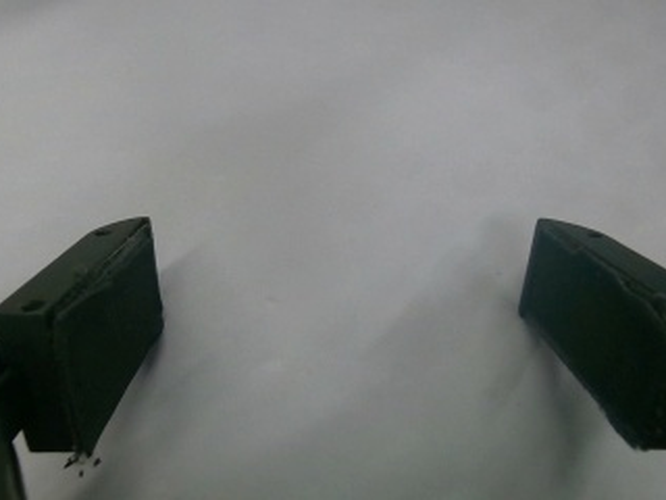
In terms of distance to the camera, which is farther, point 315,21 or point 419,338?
point 315,21

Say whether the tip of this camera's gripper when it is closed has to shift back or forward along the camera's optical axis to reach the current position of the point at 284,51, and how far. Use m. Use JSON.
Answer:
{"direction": "forward", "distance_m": 0.024}

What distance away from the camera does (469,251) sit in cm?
11.2

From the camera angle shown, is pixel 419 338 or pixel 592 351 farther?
pixel 419 338

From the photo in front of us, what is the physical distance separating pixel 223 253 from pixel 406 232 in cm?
4.5

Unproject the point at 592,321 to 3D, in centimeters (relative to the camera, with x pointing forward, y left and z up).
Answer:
(7.7, -4.3, -1.2)

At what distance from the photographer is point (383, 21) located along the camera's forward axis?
0.470ft

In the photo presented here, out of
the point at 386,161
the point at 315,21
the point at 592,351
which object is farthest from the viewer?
the point at 315,21

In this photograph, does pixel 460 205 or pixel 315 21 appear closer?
pixel 460 205

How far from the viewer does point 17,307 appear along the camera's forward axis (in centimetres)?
5.9

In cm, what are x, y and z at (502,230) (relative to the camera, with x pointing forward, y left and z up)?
(11.5, -4.2, 0.5)

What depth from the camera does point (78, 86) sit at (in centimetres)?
12.6

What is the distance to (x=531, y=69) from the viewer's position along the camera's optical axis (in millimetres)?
138

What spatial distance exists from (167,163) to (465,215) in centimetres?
7.8

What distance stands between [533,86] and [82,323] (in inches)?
5.25

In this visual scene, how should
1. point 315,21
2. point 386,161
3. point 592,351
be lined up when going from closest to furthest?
point 592,351 < point 386,161 < point 315,21

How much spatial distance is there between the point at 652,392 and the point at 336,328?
0.058 metres

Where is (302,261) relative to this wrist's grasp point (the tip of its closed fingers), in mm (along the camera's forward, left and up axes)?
(-4, 12, -1)

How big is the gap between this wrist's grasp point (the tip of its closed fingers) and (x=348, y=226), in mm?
8

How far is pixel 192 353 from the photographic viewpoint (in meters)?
0.097

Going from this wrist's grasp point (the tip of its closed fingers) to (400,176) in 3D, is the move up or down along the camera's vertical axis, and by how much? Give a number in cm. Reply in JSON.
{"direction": "up", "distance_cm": 2.1}

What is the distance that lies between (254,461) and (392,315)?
1.67 inches

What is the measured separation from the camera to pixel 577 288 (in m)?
0.080

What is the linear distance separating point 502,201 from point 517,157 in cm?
1.5

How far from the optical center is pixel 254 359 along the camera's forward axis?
9.8cm

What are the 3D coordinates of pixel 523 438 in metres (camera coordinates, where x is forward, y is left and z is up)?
(0.095, -0.039, -0.039)

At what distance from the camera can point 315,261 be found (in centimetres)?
10.8
